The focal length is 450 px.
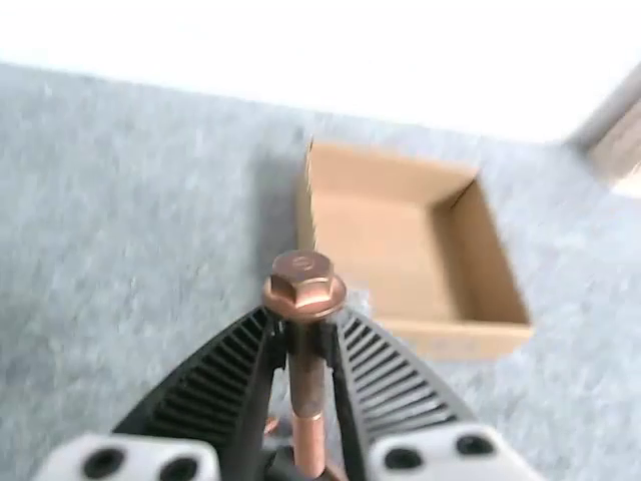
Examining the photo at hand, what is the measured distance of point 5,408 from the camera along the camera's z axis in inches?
9.20

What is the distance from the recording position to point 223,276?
0.316m

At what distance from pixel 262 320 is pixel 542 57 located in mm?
461

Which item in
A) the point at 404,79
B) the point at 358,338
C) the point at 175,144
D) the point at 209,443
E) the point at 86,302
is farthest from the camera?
the point at 404,79

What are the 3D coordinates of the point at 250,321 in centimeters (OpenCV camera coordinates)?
(-1.8, 2.1, 11.5)

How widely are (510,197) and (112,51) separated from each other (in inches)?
15.56

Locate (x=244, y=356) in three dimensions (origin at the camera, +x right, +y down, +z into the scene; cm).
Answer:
(-1.7, 2.7, 10.4)

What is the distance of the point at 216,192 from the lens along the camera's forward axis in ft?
1.170

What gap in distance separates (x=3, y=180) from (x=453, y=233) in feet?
1.154

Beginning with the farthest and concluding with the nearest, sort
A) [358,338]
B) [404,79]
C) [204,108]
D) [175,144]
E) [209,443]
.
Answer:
[404,79] > [204,108] > [175,144] > [358,338] > [209,443]

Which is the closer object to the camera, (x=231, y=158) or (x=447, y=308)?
(x=447, y=308)

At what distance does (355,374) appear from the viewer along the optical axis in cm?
9.3

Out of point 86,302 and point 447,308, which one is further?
point 447,308

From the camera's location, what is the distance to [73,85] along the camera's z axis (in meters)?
0.377

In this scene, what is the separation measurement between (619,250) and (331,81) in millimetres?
342

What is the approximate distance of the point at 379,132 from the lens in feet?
1.526

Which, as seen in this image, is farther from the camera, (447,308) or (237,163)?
(237,163)

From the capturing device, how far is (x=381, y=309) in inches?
13.24

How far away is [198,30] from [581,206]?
42.5cm

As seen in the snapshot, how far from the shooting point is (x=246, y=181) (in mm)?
373

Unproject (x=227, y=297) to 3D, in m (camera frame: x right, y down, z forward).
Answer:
(-0.063, 0.039, 0.307)

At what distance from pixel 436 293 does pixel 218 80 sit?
27.1 cm

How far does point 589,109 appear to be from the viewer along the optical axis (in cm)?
52.3
